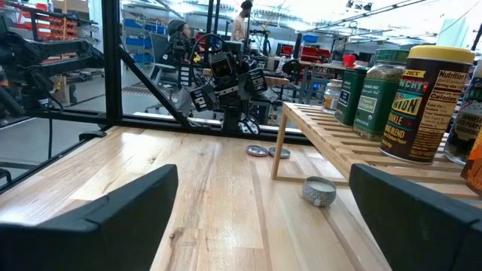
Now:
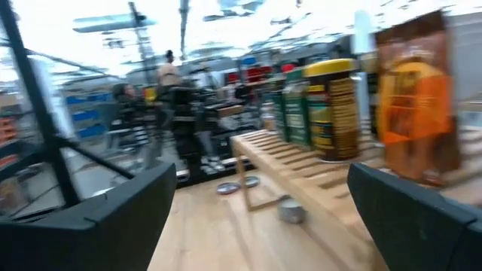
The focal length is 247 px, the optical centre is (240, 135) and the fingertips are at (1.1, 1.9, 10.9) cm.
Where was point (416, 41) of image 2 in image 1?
out of view
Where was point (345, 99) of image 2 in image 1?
[446, 96]
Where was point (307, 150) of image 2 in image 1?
[367, 138]
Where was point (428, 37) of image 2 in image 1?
out of view
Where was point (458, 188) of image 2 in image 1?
out of view
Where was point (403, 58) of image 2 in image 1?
out of view
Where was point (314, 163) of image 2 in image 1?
[376, 153]
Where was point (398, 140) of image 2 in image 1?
out of view
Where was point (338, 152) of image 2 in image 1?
[411, 150]
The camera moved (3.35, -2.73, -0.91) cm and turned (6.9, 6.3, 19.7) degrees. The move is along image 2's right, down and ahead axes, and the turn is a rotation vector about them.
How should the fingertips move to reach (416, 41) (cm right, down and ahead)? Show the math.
In image 1: out of view, so can't triangulate
Depth by eye ≈ 17.9 cm
Right of the camera ≈ 13.0 cm
Down from the camera ≈ -6.9 cm
From the fingertips = (right, down, depth) − fingertips = (13.0, -6.9, 17.9) − (1.1, 1.9, 10.9) = (11.9, -8.8, 7.0) cm
Between the fingers? no
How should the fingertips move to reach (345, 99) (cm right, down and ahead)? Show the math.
In image 1: (446, 96)
Lens distortion: small
With the camera's turn undone = (446, 96) rotated by (-6.9, -6.3, -19.7) degrees = (382, 71)
Shift in x = 382 − 345 = 37 px
Pixels from centre = 382 − 240 = 142 px
Depth = (focal length × move right − pixels from centre × move ahead) / shift = (247 × 3.35 − 142 × (-0.91)) / 37 = (827.45 − (-129.22)) / 37 = 956.67 / 37 = 25.9 cm
Right of the camera = (x − centre x) × depth / focal length = (345 − 240) × 25.9 / 247 = 11.0 cm
Down from the camera = (y − centre y) × depth / focal length = (99 − 135) × 25.9 / 247 = -3.8 cm
From the fingertips = (right, down, depth) − fingertips = (11.0, -3.8, 25.9) − (1.1, 1.9, 10.9) = (9.9, -5.7, 15.0) cm
Between the fingers? no
